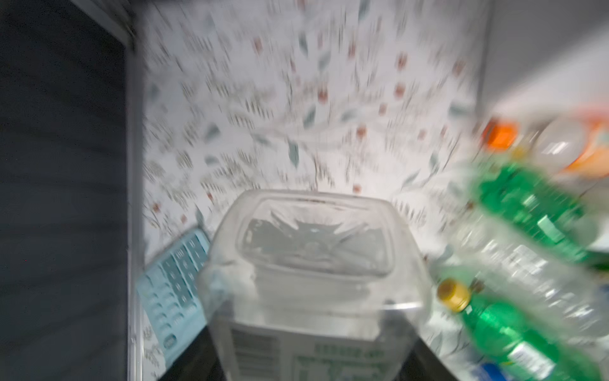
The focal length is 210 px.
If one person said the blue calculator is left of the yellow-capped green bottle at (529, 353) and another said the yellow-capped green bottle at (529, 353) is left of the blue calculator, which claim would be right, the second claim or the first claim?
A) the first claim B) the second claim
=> A) the first claim
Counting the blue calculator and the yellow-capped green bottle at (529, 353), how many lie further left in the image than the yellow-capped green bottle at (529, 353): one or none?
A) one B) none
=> A) one
